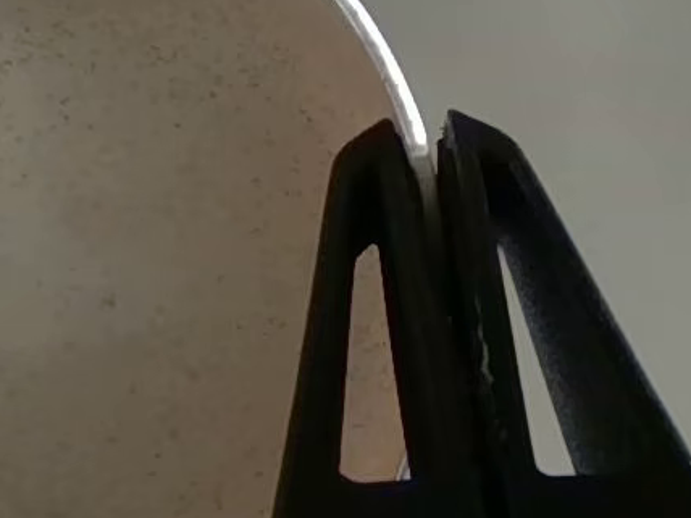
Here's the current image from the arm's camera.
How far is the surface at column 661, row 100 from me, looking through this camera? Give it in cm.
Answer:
Around 22.4 centimeters.
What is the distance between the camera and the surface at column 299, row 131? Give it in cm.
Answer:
Somewhere near 16.5 centimeters.
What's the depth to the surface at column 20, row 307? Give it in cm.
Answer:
The camera is 18.1 centimeters from the surface at column 20, row 307.
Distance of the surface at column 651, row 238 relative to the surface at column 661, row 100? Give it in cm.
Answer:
Looks like 3.2 centimeters.
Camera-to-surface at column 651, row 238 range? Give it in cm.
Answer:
I'd say 23.6 centimeters.
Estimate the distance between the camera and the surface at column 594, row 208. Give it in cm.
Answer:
I'd say 23.7 centimeters.
